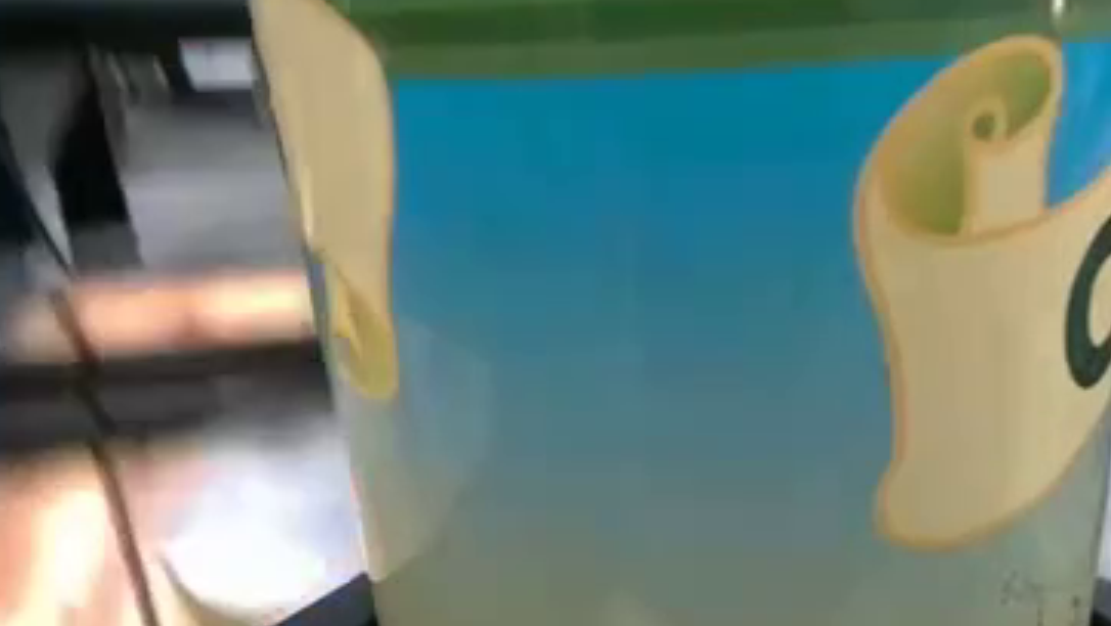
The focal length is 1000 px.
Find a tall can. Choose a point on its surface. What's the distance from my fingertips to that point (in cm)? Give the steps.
Where the fingertips would meet: pixel (733, 598), depth ≈ 10.9 cm
Tall can: pixel (716, 121), depth ≈ 5.3 cm
Ahead = object depth - fingertip depth = 5.3 - 10.9 = -5.6 cm
Right of the fingertips ≈ -0.6 cm
Down from the fingertips ≈ -3.5 cm
Distance = √(ahead² + right² + down²) = √((-5.6)² + (-0.6)² + (-3.5)²) = 6.6 cm
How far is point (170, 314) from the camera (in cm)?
58.1
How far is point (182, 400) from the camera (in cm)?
48.5
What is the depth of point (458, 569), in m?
0.07
